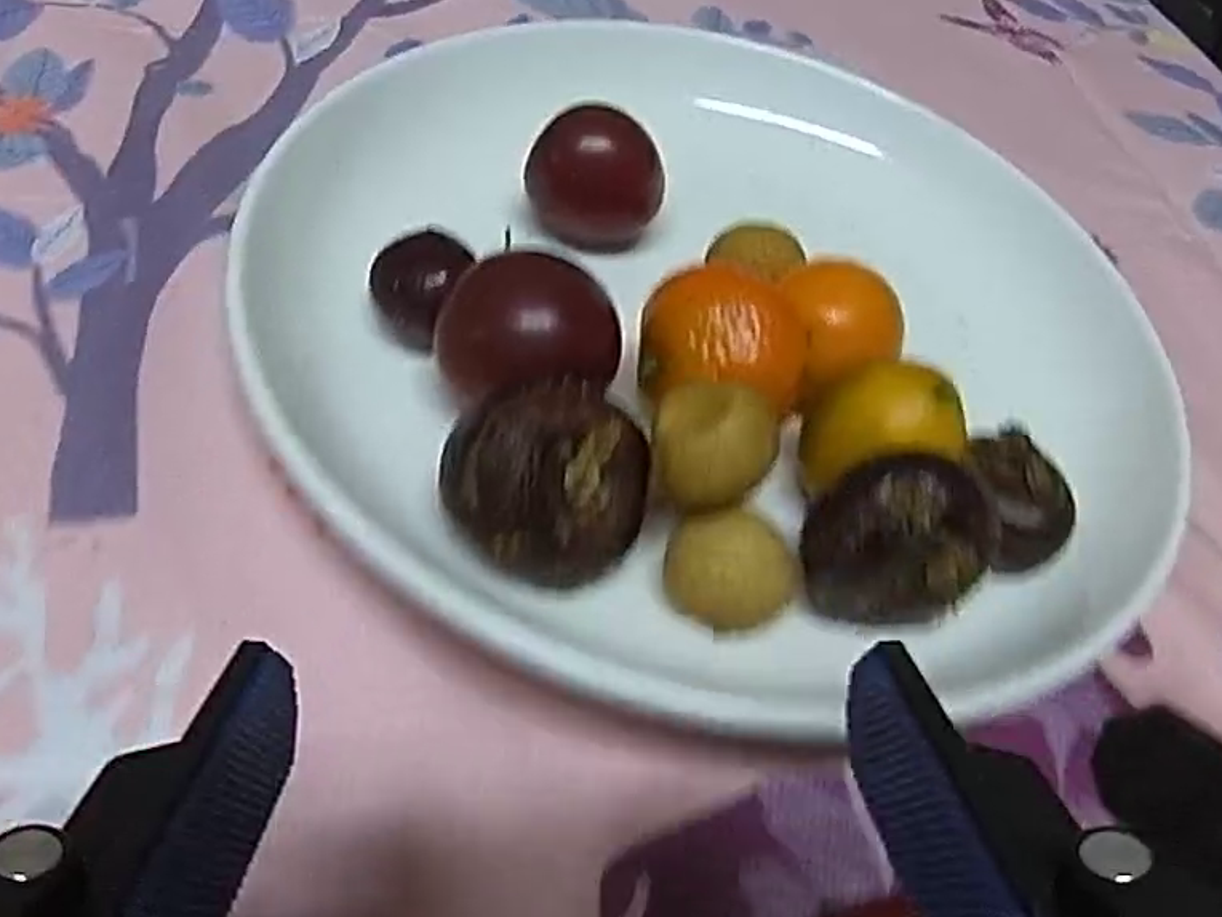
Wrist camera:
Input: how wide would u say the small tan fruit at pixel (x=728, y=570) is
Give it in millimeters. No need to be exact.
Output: 27 mm
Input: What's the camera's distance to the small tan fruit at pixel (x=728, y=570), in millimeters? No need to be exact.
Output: 188 mm
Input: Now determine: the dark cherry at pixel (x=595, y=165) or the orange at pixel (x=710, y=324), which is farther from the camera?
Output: the dark cherry
